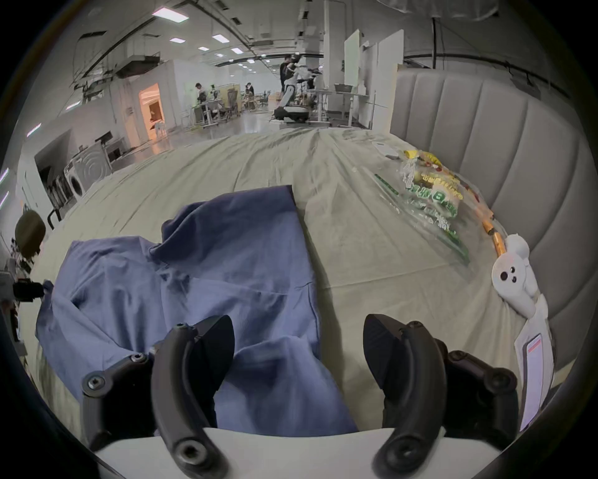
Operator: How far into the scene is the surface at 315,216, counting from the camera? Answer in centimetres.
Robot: 25.3
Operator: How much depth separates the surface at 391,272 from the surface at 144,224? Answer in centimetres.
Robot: 6.8
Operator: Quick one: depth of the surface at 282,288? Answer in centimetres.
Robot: 16.7
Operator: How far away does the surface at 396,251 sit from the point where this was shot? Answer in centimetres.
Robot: 20.6
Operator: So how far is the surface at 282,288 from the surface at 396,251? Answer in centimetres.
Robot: 15.1
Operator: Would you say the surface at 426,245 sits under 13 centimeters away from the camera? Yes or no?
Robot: No
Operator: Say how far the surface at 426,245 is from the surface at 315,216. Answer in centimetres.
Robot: 17.0
